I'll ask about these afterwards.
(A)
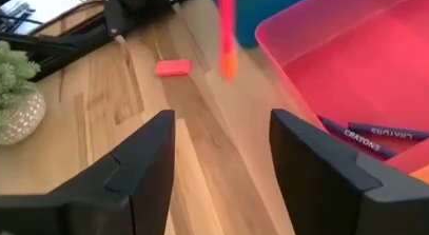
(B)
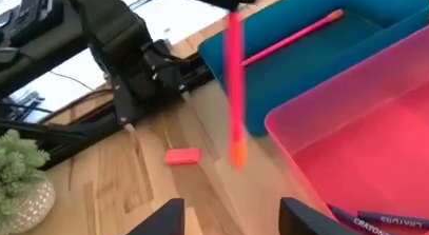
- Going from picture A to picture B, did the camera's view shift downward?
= no
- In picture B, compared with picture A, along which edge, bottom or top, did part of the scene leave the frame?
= bottom
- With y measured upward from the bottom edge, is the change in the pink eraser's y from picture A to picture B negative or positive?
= negative
